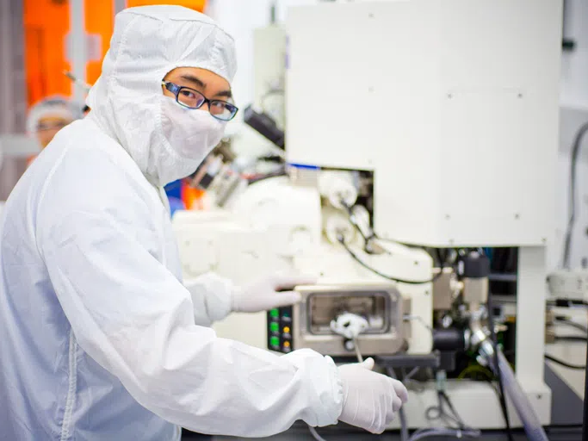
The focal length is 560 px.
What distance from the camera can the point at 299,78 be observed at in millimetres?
1710

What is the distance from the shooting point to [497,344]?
140 centimetres

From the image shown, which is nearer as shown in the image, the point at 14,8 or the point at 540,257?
the point at 540,257

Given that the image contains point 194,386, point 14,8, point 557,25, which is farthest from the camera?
point 14,8

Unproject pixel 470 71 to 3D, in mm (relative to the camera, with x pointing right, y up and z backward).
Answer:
(430, 362, -1368)

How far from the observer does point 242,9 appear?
334 cm

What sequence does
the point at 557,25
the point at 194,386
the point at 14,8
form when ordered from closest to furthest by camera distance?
the point at 194,386, the point at 557,25, the point at 14,8

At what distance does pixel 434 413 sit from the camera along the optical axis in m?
1.45

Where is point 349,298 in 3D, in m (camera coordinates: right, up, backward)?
(0.14, -0.19, -1.37)

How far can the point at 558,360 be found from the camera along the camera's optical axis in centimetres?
174

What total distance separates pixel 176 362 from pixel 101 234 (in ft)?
0.66

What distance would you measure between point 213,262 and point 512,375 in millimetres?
821

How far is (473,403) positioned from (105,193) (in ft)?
3.63

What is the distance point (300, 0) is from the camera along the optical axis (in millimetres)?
3207

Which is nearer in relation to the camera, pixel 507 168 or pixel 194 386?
pixel 194 386

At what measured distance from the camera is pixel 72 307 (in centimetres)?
78

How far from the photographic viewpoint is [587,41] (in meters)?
2.65

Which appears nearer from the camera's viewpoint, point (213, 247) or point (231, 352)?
point (231, 352)

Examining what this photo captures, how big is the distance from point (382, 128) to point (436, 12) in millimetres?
314

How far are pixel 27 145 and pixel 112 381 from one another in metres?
3.27

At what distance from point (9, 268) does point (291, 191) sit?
86cm

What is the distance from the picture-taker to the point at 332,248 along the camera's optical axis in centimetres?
163

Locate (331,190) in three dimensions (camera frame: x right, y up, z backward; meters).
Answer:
(0.10, 0.08, -1.54)
